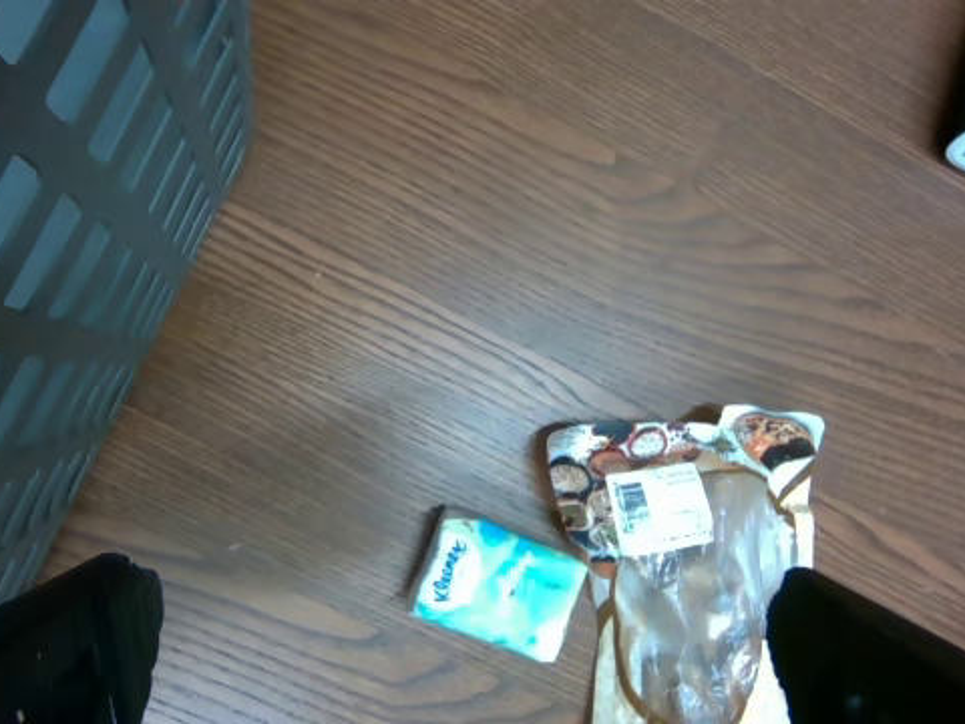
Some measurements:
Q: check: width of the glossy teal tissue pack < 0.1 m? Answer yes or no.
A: Yes
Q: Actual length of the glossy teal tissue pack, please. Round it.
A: My estimate is 0.08 m.
